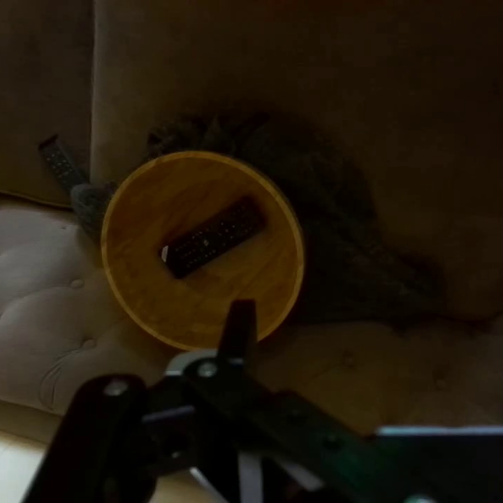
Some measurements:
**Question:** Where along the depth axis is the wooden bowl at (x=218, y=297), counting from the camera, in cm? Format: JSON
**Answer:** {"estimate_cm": 80.1}

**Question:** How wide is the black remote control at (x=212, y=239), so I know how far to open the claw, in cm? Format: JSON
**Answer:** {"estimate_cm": 5.7}

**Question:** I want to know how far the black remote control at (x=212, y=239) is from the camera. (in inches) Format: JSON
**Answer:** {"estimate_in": 30.6}

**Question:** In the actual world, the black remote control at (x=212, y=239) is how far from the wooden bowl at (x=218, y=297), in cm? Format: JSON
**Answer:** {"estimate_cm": 9.3}

